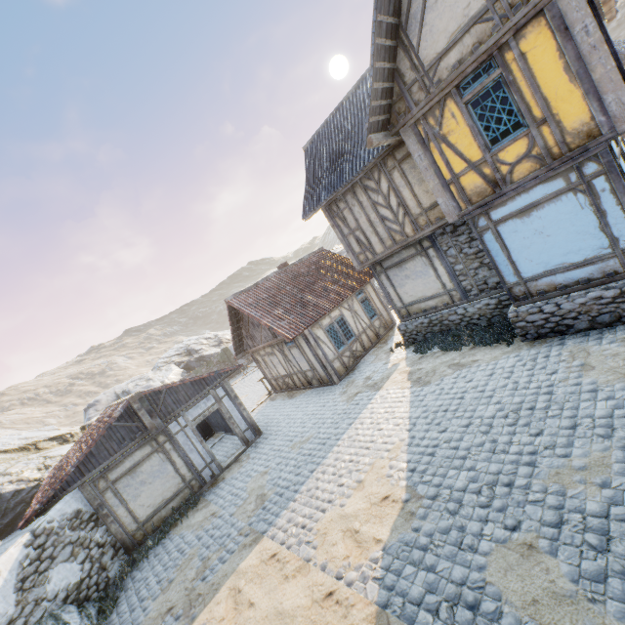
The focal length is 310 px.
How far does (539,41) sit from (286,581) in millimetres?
11951

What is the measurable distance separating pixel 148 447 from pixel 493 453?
36.1 feet

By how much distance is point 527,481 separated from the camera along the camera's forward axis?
5227mm

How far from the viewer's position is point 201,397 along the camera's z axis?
12.8 metres

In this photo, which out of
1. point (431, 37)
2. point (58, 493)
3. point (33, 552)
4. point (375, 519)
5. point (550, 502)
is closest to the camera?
point (550, 502)

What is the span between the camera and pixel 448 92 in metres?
7.68

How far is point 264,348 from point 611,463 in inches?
557

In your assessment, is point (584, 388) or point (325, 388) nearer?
point (584, 388)

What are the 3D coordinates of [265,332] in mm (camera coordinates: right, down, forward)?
(-2378, 1005, 15688)

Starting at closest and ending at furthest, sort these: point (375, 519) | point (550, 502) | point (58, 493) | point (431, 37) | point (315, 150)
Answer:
point (550, 502) < point (375, 519) < point (431, 37) < point (58, 493) < point (315, 150)

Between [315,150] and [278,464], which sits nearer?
[278,464]

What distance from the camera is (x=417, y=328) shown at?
13.1 m

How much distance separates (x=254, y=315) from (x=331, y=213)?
18.7 ft

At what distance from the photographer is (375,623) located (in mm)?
4582

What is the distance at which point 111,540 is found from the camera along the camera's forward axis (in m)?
10.0

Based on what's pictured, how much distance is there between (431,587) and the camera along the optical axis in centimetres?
461

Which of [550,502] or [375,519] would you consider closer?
[550,502]

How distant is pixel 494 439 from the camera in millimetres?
6410

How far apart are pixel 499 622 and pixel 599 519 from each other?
1.91 meters

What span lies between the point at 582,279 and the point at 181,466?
13889 millimetres

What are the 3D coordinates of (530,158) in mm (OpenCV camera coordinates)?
(5105, -3597, 7309)

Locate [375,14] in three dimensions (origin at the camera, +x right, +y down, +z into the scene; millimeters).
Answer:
(1398, -6623, 6938)

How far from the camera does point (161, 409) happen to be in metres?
11.8
